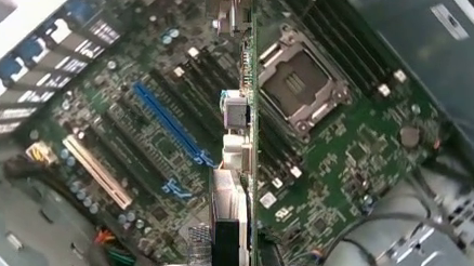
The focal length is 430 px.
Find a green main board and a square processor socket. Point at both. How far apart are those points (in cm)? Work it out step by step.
Green main board: pixel (354, 157), depth ~ 41.8 cm
Square processor socket: pixel (305, 87), depth ~ 41.3 cm
Difference in the image plane ~ 8.5 cm
Depth difference = 41.8 - 41.3 = 0.5 cm
Total distance = sqrt(difference in the image plane**2 + depth difference**2) = sqrt(8.5**2 + 0.5**2) = 8.5 cm
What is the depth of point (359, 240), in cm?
43.0
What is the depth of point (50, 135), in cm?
40.8
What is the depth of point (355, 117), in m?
0.417
